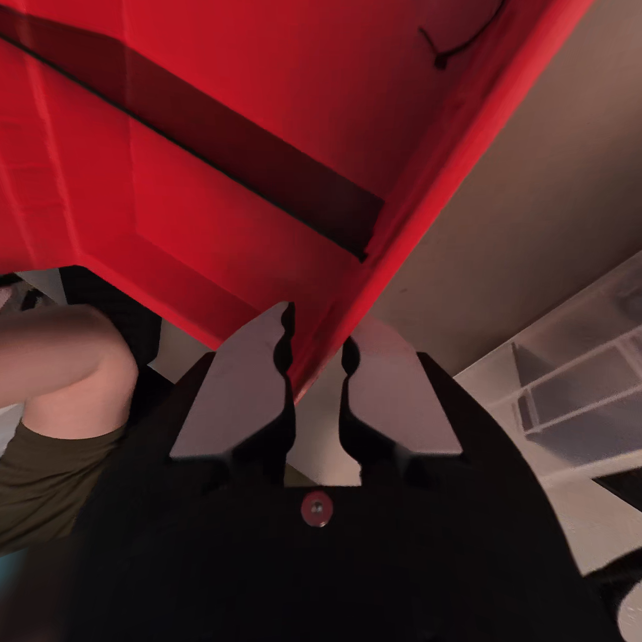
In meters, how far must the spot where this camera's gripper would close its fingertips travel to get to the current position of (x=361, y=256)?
0.052

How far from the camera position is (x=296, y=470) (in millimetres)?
426

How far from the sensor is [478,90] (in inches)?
2.49

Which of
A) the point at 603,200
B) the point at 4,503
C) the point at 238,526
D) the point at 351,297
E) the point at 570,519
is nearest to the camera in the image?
the point at 238,526

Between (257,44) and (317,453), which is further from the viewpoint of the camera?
(317,453)

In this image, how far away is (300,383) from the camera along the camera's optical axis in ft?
0.410

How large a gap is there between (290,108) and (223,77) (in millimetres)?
43

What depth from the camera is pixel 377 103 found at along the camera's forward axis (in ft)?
0.425

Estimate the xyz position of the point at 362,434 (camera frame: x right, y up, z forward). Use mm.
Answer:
(11, -29, 70)

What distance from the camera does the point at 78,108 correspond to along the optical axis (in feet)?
0.521

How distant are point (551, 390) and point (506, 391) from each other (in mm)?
27

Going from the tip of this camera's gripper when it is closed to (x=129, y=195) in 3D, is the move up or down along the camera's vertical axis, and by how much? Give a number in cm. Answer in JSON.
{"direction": "up", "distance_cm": 9.4}

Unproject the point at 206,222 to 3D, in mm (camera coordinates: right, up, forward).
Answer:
(-88, 76, 207)

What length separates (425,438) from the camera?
0.067 m

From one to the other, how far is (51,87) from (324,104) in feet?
0.486

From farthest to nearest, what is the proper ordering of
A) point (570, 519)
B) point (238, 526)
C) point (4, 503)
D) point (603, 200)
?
1. point (4, 503)
2. point (570, 519)
3. point (603, 200)
4. point (238, 526)

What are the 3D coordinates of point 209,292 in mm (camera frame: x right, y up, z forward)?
(-96, 25, 232)

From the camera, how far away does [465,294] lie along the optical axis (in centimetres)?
16.9

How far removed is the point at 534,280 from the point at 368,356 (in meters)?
0.123

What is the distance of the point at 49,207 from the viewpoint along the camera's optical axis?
177 millimetres

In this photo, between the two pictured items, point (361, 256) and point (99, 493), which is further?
point (361, 256)

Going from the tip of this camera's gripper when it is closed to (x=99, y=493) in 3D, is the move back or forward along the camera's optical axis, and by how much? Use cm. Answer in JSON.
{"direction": "back", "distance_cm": 8.9}

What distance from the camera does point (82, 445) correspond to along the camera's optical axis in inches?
13.44

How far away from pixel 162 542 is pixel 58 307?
14.65 inches

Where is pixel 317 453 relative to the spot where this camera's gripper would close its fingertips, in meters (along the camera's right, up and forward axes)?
(-0.003, -0.179, 0.204)

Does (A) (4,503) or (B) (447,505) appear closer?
(B) (447,505)
